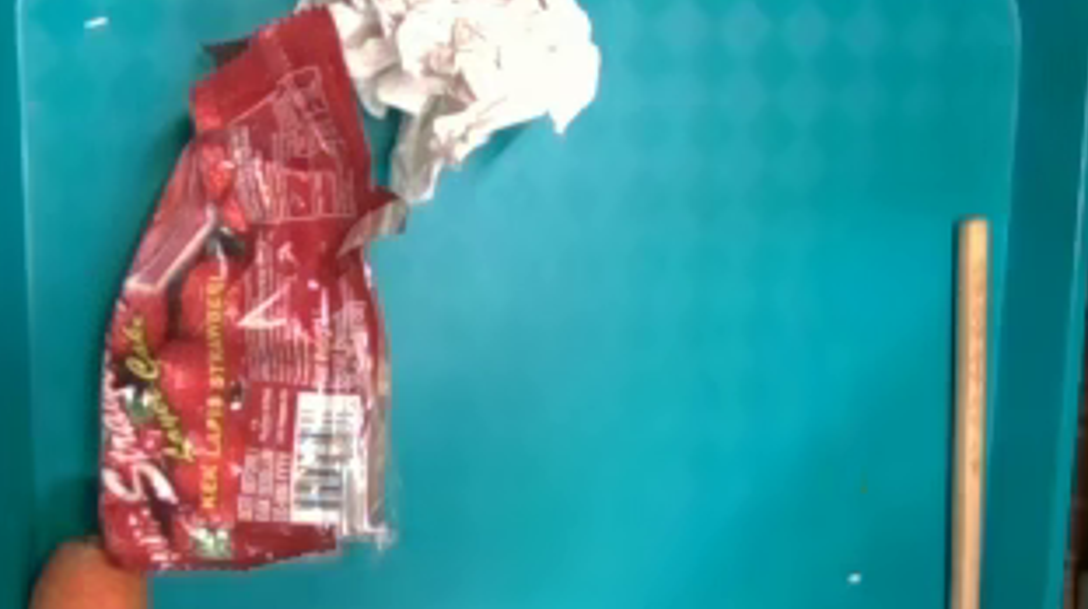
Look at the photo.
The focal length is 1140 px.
What's the actual width across the snack wrapper located at (246,362)? Use inches. Leave out the unit. 2.4
Estimate the physical length of the snack wrapper located at (246,362) from the picture. Use inches. Leave out the unit. 5.0
What's the 3D distance the chopstick located at (967,453) to the snack wrapper located at (246,362)? Use inches. Leave out the unit. 8.3
Find the depth of the chopstick located at (967,453). Use inches. Leave out the unit. 13.1
